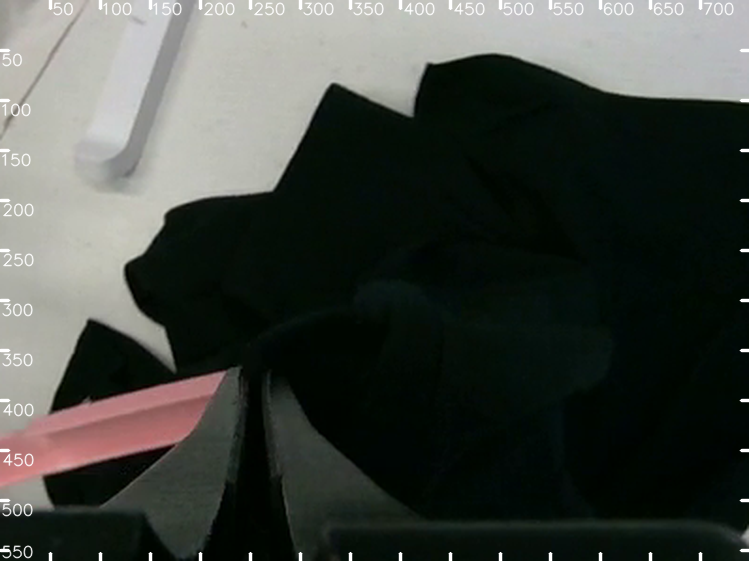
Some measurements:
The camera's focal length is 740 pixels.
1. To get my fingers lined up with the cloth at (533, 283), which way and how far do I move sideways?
Right 13cm
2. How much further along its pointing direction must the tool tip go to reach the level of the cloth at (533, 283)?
14cm
